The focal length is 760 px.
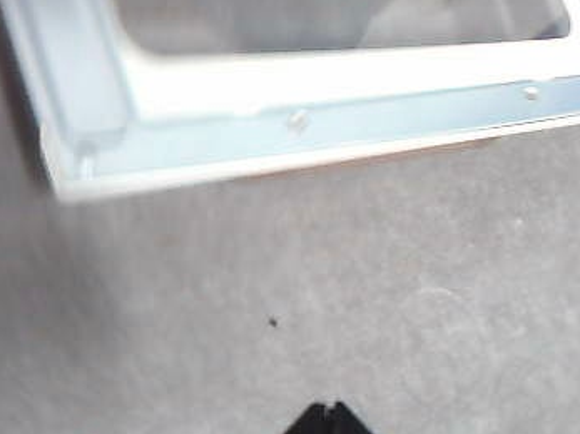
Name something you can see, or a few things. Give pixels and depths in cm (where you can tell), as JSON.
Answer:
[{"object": "dark grey matte table", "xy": [480, 324], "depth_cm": 33.2}, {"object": "lowered glass door", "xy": [315, 24]}]

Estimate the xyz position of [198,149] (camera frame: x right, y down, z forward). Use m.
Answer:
(-0.029, -0.022, 0.248)

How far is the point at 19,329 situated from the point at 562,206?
26.5 centimetres

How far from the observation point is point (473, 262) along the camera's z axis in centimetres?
34.2

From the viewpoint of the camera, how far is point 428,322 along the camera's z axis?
0.320m

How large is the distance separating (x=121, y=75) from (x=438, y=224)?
0.525 ft

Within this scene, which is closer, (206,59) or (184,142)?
(184,142)

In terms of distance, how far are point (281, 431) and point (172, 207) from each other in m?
0.092

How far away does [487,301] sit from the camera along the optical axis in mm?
338

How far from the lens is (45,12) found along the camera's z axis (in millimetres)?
242

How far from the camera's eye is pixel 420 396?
1.004 ft

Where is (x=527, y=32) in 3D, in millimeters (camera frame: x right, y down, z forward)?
(126, -98, 408)

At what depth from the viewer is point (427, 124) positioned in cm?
29.8

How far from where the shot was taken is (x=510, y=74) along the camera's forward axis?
0.331 metres

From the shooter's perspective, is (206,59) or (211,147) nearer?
(211,147)

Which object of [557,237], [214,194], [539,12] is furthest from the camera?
[539,12]

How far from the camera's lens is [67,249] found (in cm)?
26.3

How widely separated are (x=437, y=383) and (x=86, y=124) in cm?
17.5
